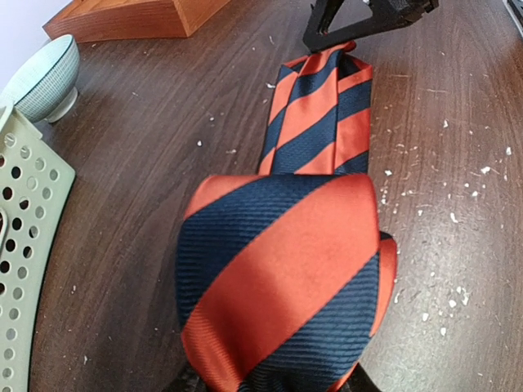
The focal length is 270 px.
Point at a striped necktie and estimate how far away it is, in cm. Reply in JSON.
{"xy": [286, 260], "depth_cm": 6.6}
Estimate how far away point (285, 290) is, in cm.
6.5
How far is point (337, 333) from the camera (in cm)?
6.0
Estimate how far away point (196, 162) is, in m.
0.17
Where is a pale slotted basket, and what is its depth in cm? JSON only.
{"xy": [37, 179], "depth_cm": 14.1}
